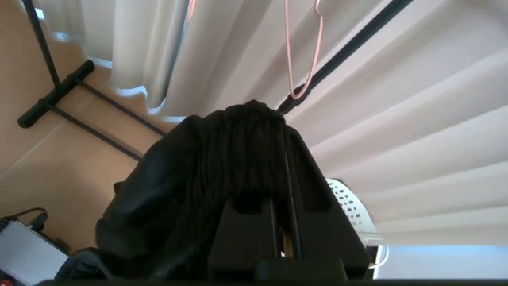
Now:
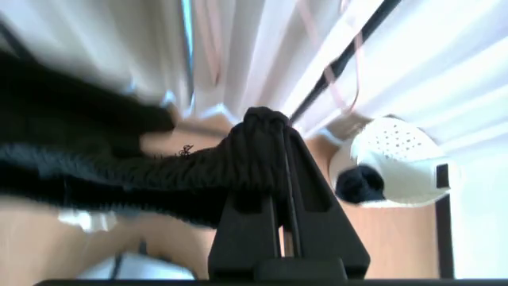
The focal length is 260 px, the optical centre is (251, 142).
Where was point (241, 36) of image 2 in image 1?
[230, 51]
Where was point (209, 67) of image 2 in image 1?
[191, 71]
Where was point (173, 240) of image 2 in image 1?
[79, 231]
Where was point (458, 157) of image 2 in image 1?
[387, 242]
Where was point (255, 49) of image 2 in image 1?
[238, 67]
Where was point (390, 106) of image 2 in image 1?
[340, 168]
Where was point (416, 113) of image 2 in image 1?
[361, 183]
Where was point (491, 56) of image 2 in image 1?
[429, 146]
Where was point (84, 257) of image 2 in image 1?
out of view
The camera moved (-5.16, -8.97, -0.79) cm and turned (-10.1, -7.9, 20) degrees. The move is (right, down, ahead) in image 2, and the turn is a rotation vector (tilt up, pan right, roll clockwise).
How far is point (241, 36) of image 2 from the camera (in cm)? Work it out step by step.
Match in image 1: (230, 51)
Lens distortion: small
Corrected for the turn = (230, 51) rotated by (10.1, 7.9, -20) degrees = (225, 5)
Shift in y = 5 - 36 = -31 px
Pixels from centre = 5 - 142 = -137 px
Depth = (focal length * move down - pixels from centre * move ahead) / shift = (260 * (-8.97) - (-137) * (-0.79)) / (-31) = (-2332.2 - 108.23) / (-31) = -2440.43 / (-31) = 78.7 cm
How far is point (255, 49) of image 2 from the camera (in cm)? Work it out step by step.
Match in image 1: (238, 67)
Lens distortion: small
Corrected for the turn = (238, 67) rotated by (10.1, 7.9, -20) degrees = (239, 19)
Shift in y = 19 - 49 = -30 px
Pixels from centre = 19 - 142 = -123 px
Depth = (focal length * move down - pixels from centre * move ahead) / shift = (260 * (-8.97) - (-123) * (-0.79)) / (-30) = (-2332.2 - 97.17) / (-30) = -2429.37 / (-30) = 81.0 cm
